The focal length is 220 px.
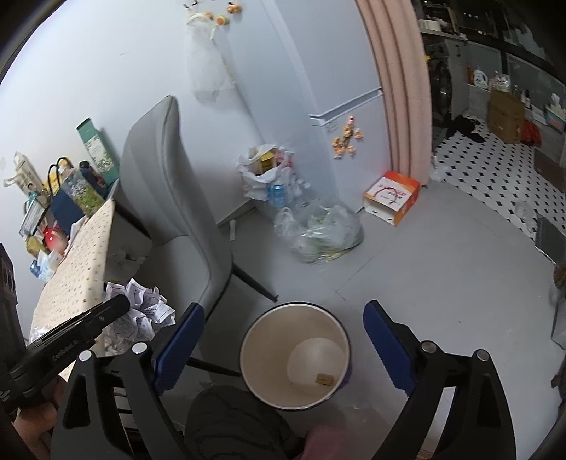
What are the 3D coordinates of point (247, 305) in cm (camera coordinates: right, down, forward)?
(-17.2, 29.9, 100.6)

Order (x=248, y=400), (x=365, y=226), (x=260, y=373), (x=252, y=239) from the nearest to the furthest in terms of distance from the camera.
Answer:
(x=248, y=400) < (x=260, y=373) < (x=365, y=226) < (x=252, y=239)

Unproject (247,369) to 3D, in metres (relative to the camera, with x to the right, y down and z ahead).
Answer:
(-0.081, 0.284, 0.424)

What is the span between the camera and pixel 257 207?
4.412ft

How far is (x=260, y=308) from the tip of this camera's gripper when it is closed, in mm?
887

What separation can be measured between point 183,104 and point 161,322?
107.6 centimetres

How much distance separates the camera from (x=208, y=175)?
1.133 metres

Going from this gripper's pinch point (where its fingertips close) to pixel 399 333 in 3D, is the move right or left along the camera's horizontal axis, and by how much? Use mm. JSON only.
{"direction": "right", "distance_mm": 49}

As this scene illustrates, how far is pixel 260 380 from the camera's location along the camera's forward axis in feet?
1.448

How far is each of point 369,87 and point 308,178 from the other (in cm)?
55.2

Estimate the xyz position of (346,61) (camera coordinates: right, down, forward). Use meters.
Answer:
(0.244, -0.693, 0.590)

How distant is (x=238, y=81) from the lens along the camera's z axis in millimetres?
836

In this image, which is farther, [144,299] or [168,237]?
[168,237]

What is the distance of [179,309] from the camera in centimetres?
55.0

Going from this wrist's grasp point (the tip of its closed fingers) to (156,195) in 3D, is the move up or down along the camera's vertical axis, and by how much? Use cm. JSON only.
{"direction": "up", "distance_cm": 20.5}

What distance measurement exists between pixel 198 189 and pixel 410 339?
0.541 m

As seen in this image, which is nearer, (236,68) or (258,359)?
(258,359)

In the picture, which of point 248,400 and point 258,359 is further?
point 258,359

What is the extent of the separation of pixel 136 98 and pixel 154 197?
56.9 cm

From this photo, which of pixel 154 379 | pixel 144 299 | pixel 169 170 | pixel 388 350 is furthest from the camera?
pixel 169 170

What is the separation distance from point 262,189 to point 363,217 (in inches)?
21.14

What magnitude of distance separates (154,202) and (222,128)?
59.4cm

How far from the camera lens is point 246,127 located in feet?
3.580

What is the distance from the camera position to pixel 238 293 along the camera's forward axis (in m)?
1.062

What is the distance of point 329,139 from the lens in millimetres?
745

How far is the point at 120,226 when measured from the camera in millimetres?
983

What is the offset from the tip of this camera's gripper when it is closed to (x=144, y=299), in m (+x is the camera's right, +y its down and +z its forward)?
(-0.144, 0.022, 0.056)
